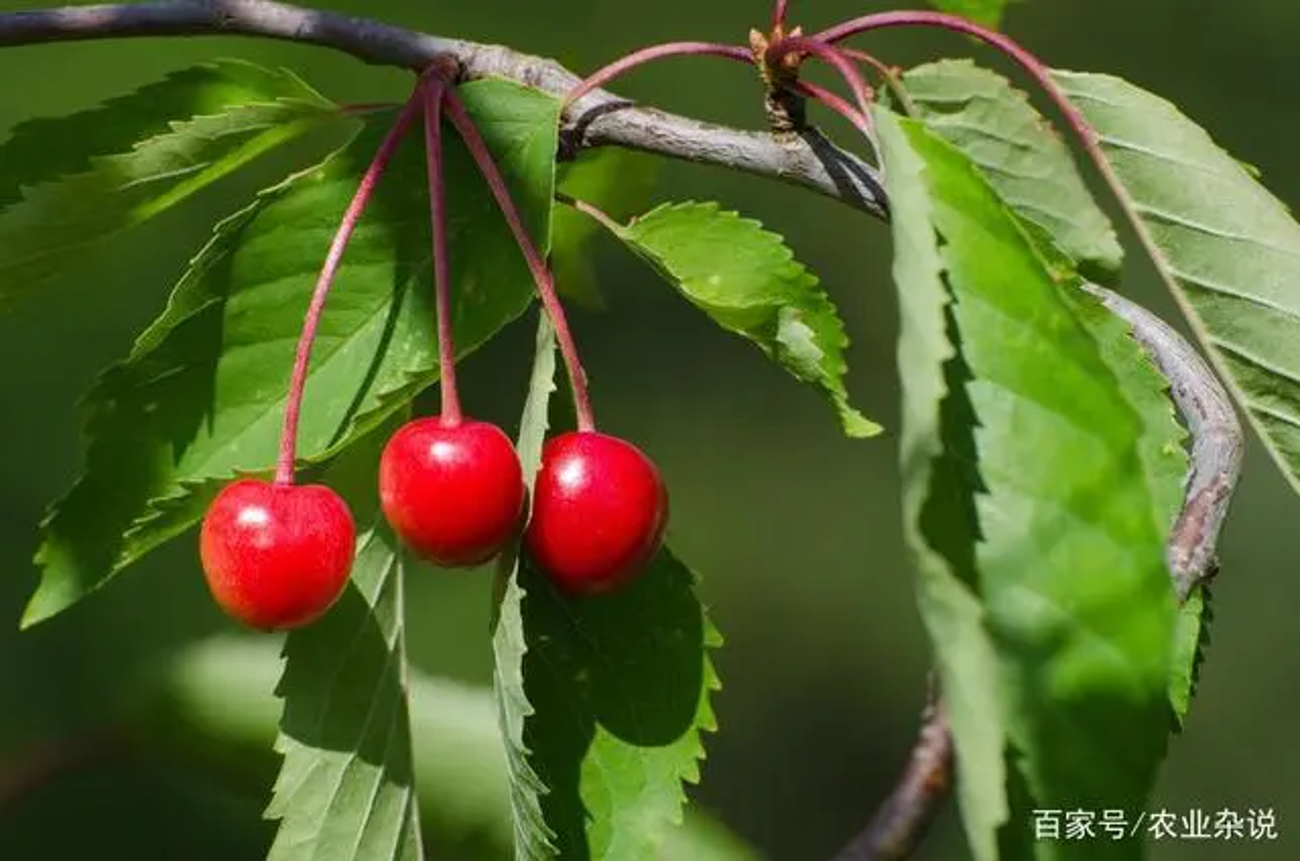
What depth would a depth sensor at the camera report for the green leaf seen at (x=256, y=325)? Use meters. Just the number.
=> 0.378
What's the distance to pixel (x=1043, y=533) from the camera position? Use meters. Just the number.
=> 0.321
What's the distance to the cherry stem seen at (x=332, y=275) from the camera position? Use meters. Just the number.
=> 0.373
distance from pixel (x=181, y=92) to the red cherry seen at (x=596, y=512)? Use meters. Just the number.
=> 0.084
